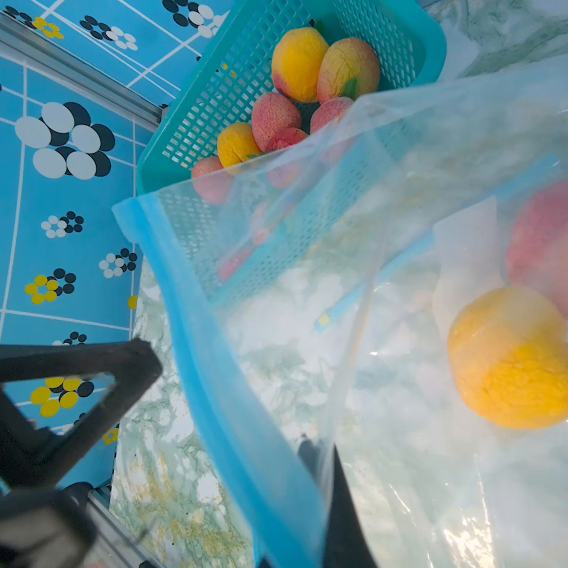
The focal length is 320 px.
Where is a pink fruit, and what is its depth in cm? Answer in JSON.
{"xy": [276, 113], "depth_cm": 37.2}
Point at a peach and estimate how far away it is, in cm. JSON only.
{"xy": [301, 48], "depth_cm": 35.1}
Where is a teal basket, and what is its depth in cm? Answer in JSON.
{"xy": [232, 79], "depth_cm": 41.7}
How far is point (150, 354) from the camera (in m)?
0.128
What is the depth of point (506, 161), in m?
0.279
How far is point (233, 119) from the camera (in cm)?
45.7
